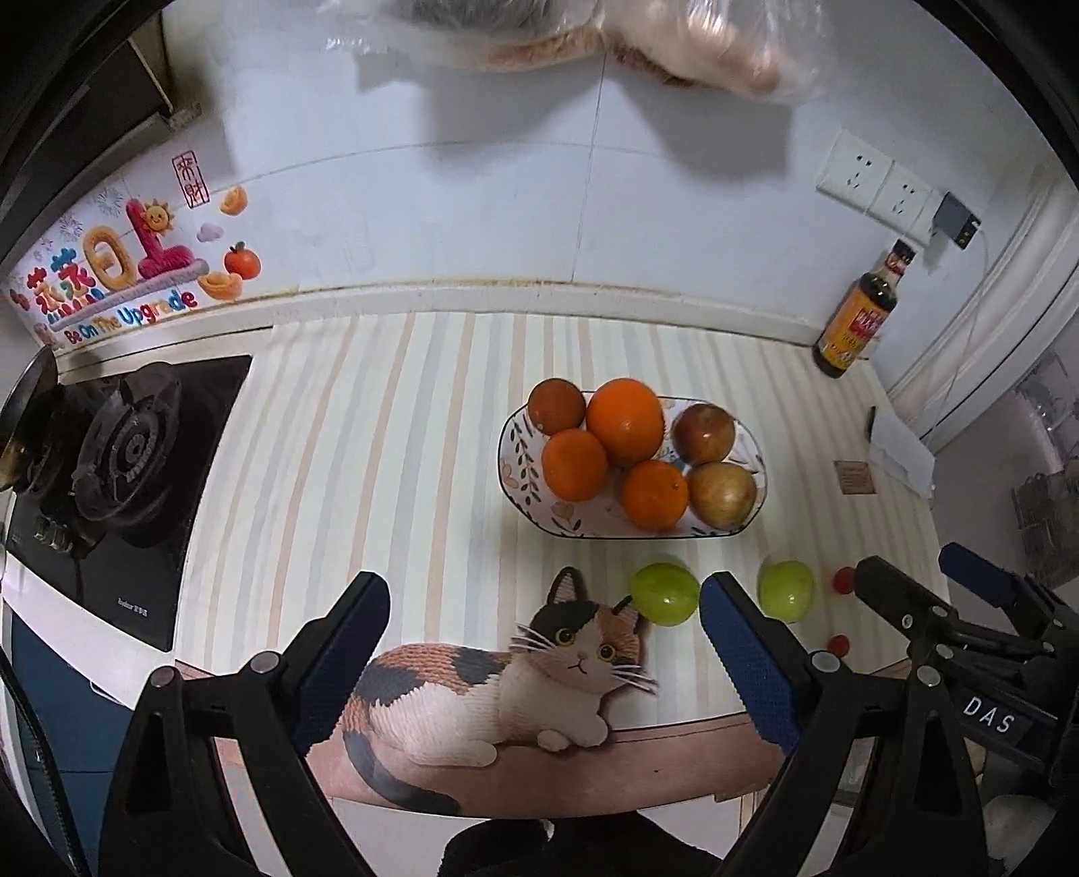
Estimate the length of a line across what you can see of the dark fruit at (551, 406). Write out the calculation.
Actual size: about 5.4 cm
Edges: (528, 414), (583, 397)
Apparent size = sqrt((583 - 528)^2 + (414 - 397)^2) = 58 px
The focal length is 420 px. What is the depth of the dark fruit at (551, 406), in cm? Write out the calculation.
Distance = focal length * actual size / apparent size = 420 * 5.4 / 58 = 39.1 cm
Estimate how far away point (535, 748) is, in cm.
28.8
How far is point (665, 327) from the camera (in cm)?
53.3
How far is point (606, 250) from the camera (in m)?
0.449
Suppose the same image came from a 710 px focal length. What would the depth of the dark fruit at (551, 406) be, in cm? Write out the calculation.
Distance = focal length * actual size / apparent size = 710 * 5.4 / 58 = 66.1 cm
